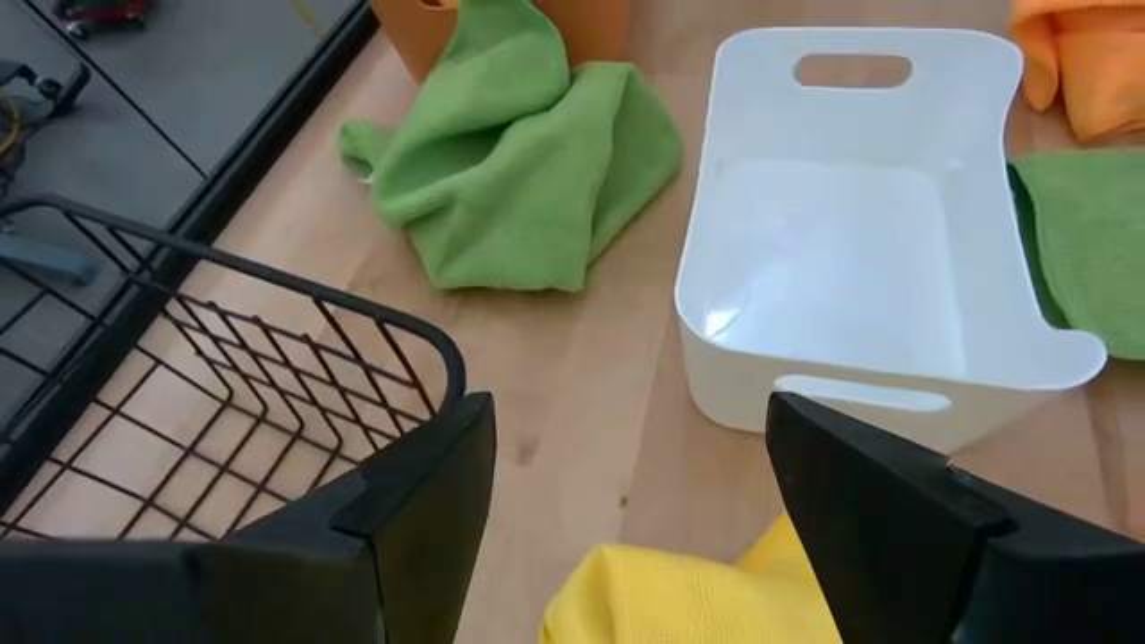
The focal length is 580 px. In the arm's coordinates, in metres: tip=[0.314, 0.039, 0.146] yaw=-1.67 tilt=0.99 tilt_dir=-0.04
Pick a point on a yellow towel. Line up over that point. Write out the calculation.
Yellow towel: at (641, 596)
Where the gripper would land: (640, 587)
Error right in the picture ~ 0.000 m
Error up in the picture ~ -0.003 m
Picture right, in the arm's axes = (cos(yaw), sin(yaw)) = (cos(-1.67), sin(-1.67)) = (-0.099, -0.995)
Picture up, in the arm's axes = (-sin(yaw), cos(yaw)) = (0.995, -0.099)
Move = error right * picture right + error up * picture up = 0.000 * (-0.099, -0.995) + (-0.003) * (0.995, -0.099) = (-0.003, 0.000) m
Goal = tip + move = (0.314, 0.039) + (-0.003, 0.000) = (0.311, 0.039) m
Distance to move = sqrt((-0.003)**2 + 0.000**2) = 0.003 m
Lined up before moving (within 0.02 m)? 0.003 < 0.02, so yes
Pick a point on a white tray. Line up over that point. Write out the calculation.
White tray: at (856, 303)
Where the gripper would land: (640, 587)
Error right in the picture ~ 0.119 m
Error up in the picture ~ 0.137 m
Picture right, in the arm's axes = (cos(yaw), sin(yaw)) = (cos(-1.67), sin(-1.67)) = (-0.099, -0.995)
Picture up, in the arm's axes = (-sin(yaw), cos(yaw)) = (0.995, -0.099)
Move = error right * picture right + error up * picture up = 0.119 * (-0.099, -0.995) + 0.137 * (0.995, -0.099) = (0.125, -0.132) m
Goal = tip + move = (0.314, 0.039) + (0.125, -0.132) = (0.439, -0.093) m
Distance to move = sqrt(0.125**2 + (-0.132)**2) = 0.182 m
Lined up before moving (within 0.02 m)? 0.182 >= 0.02, so no
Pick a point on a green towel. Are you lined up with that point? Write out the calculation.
Green towel: at (530, 152)
Where the gripper would land: (640, 587)
Error right in the picture ~ -0.044 m
Error up in the picture ~ 0.206 m
Picture right, in the arm's axes = (cos(yaw), sin(yaw)) = (cos(-1.67), sin(-1.67)) = (-0.099, -0.995)
Picture up, in the arm's axes = (-sin(yaw), cos(yaw)) = (0.995, -0.099)
Move = error right * picture right + error up * picture up = -0.044 * (-0.099, -0.995) + 0.206 * (0.995, -0.099) = (0.209, 0.023) m
Goal = tip + move = (0.314, 0.039) + (0.209, 0.023) = (0.523, 0.062) m
Distance to move = sqrt(0.209**2 + 0.023**2) = 0.210 m
Lined up (within 0.02 m)? 0.210 >= 0.02, so no
